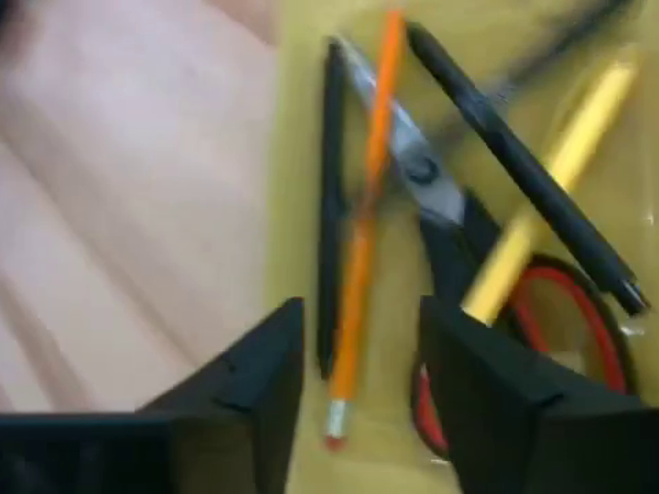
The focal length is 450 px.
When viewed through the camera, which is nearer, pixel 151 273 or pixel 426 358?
pixel 426 358

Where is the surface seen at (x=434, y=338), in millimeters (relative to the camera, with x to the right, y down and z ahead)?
(22, 19, 92)

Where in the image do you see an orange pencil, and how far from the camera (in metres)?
[365, 206], 0.193 metres

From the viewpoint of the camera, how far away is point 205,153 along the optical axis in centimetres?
23.0

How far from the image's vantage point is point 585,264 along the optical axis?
137 mm

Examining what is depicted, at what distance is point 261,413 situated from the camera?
6.3 centimetres

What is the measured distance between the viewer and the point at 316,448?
18.4cm

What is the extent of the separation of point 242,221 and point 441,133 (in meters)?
0.099

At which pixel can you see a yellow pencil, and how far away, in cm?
(558, 163), 15.5 cm

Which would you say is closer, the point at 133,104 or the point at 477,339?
the point at 477,339

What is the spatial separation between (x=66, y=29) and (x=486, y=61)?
26.2 centimetres

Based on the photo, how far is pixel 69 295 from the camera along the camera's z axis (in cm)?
24.7

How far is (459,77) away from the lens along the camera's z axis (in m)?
0.175

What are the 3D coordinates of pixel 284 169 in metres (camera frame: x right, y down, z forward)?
(-0.021, -0.037, 0.211)

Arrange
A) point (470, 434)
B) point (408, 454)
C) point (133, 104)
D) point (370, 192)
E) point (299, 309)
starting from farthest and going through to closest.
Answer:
point (133, 104)
point (370, 192)
point (408, 454)
point (299, 309)
point (470, 434)

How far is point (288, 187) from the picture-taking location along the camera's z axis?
209 millimetres

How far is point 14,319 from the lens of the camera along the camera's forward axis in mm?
259

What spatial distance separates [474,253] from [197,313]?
13.1 cm

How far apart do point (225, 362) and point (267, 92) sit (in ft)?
0.585
